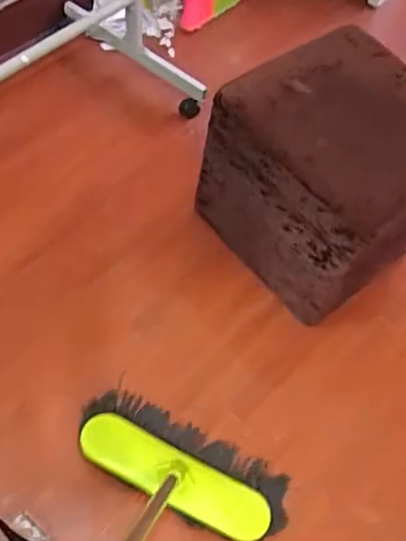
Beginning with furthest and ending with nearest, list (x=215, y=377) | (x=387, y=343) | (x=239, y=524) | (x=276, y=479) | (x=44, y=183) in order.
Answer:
(x=44, y=183) > (x=387, y=343) > (x=215, y=377) > (x=276, y=479) > (x=239, y=524)

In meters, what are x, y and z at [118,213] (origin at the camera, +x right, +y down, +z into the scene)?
(-0.273, -0.184, 2.015)

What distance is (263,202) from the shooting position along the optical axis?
1369 mm

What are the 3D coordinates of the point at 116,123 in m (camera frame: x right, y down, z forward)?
(-0.273, -0.463, 1.983)

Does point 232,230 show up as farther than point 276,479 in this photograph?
Yes

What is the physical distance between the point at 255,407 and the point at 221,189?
20.59 inches

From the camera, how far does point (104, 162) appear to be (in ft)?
6.744

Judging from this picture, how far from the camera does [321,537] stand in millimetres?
1173

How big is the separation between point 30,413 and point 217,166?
68.6 cm

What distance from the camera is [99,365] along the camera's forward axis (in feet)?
4.481

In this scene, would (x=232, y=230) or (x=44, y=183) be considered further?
(x=44, y=183)

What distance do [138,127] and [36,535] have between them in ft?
4.161

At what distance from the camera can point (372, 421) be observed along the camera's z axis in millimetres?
1437

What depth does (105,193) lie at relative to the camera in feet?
6.844

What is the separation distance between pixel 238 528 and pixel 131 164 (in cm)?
128.0

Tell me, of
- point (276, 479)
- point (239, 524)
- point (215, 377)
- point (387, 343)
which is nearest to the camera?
point (239, 524)

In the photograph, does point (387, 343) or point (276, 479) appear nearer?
point (276, 479)

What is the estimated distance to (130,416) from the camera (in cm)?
121.7

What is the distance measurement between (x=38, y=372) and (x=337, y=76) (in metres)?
0.943

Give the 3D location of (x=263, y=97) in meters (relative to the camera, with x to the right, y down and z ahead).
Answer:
(0.131, -0.371, 1.344)

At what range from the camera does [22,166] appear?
6.766 ft

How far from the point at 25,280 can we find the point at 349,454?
85.6cm

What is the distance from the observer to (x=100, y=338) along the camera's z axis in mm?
1419
